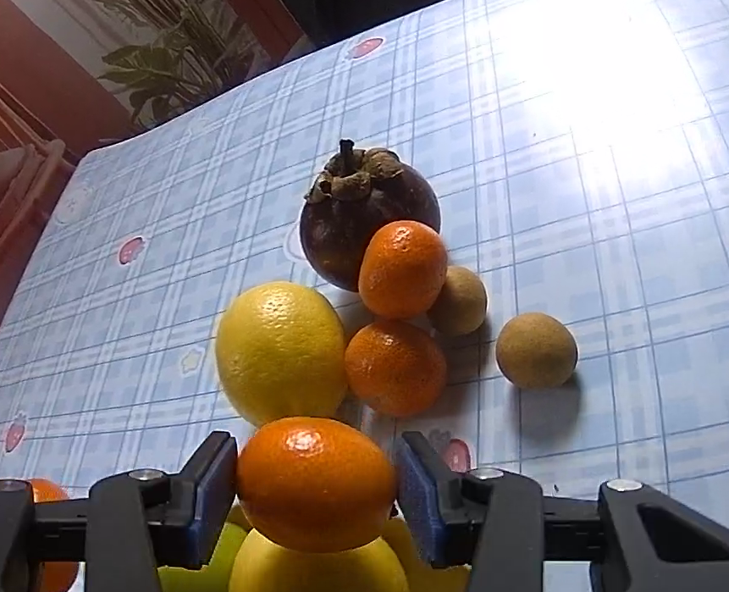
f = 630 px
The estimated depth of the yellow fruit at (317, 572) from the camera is 156 mm.
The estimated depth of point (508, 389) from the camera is 236 mm.
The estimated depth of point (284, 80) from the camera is 472 mm.
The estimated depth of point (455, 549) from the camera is 92 mm.
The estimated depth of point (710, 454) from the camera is 183 mm.
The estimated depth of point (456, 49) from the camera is 384 mm.
